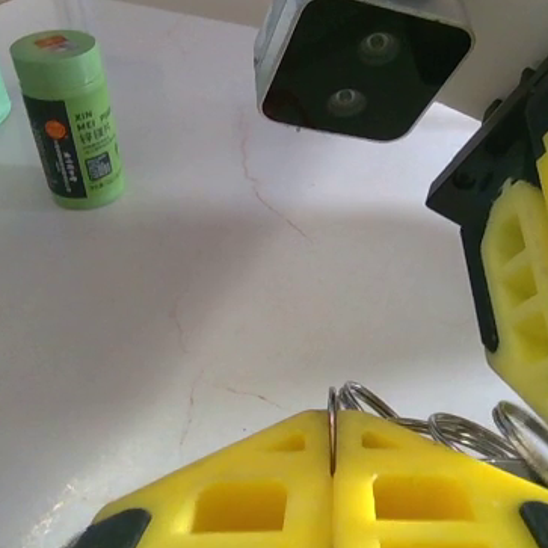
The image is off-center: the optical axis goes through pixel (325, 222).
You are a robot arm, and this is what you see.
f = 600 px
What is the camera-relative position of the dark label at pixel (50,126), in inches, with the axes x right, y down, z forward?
(-6.6, -2.3, 14.2)

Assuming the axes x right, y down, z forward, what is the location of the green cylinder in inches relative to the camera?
(-6.0, -3.6, 13.3)

